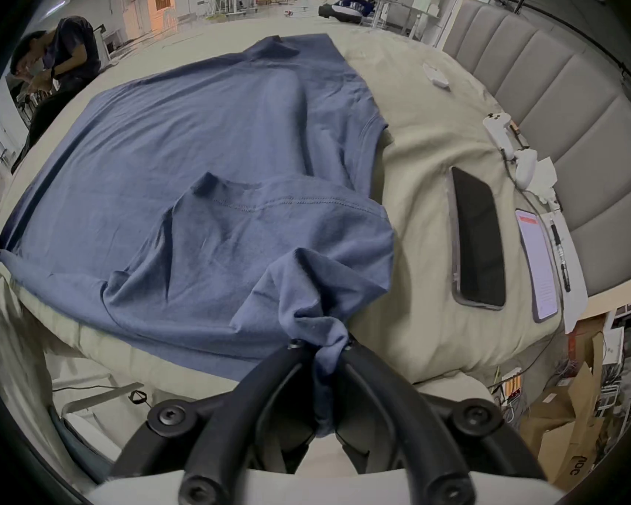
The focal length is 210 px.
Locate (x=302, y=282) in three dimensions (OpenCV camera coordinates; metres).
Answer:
(-0.006, 0.013, 0.094)

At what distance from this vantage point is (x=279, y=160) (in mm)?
180

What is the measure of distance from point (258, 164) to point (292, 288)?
5.37 inches

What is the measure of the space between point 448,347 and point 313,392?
0.126 metres

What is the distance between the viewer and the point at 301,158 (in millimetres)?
180

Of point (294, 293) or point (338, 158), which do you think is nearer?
point (294, 293)

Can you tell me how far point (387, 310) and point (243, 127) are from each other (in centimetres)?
23.3

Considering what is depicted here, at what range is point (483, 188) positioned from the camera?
0.202 m

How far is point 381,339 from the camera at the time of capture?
0.141 m

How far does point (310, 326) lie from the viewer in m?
0.092

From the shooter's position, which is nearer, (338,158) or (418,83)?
(338,158)

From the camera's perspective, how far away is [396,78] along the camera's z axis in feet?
0.957

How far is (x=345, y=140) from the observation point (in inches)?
7.89

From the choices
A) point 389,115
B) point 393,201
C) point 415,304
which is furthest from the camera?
point 389,115

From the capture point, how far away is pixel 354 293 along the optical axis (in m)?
0.107

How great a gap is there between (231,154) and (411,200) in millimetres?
182

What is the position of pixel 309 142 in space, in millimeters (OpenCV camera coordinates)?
(-7, -113, 197)

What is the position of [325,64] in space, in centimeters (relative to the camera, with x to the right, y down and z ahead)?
(1.3, -33.8, 27.7)

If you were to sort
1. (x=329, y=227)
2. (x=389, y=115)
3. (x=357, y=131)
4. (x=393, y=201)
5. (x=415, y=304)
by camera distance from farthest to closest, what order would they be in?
1. (x=389, y=115)
2. (x=357, y=131)
3. (x=393, y=201)
4. (x=415, y=304)
5. (x=329, y=227)

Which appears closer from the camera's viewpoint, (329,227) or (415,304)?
(329,227)

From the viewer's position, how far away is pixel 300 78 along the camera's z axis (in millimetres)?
249

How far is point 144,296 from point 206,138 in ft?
0.559
